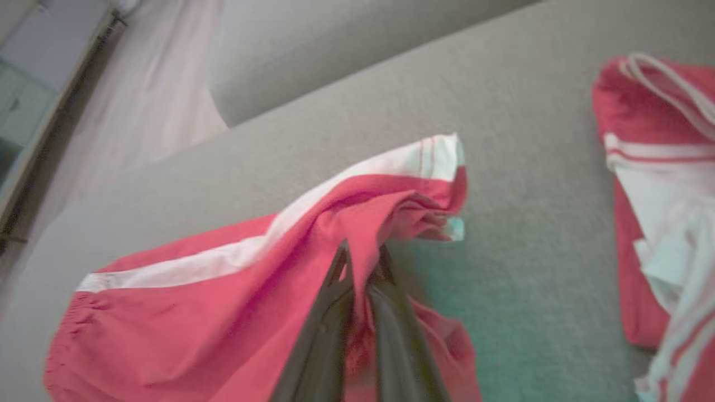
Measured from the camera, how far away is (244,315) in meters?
0.159

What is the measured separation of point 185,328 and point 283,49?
0.404 metres

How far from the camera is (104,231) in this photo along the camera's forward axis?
1.106 ft

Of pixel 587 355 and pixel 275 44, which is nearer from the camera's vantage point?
pixel 587 355

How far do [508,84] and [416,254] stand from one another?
0.133m

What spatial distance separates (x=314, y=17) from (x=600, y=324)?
0.469m

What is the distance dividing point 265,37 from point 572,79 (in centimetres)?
42.6

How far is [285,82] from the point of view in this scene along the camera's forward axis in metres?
0.434

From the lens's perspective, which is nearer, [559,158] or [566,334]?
[566,334]

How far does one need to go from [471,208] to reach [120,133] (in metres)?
1.877

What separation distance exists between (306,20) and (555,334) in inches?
18.50

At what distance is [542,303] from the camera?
133 mm

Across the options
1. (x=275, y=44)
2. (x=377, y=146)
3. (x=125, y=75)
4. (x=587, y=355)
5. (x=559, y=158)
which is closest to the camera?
(x=587, y=355)

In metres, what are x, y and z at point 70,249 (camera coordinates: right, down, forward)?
(-0.398, 0.036, 0.366)

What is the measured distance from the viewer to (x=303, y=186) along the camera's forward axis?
0.718 feet

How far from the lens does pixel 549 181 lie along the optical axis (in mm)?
151

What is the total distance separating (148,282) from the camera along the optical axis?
0.684 feet

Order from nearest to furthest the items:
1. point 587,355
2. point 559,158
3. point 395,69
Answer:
point 587,355
point 559,158
point 395,69

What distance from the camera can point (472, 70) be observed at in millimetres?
201

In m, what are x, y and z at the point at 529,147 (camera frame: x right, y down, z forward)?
(0.102, -0.045, 0.162)

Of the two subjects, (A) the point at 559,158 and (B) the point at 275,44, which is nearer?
(A) the point at 559,158

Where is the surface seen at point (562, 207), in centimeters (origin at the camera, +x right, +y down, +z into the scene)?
(10.9, -0.8, 14.4)

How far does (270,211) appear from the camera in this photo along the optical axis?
22.2 centimetres
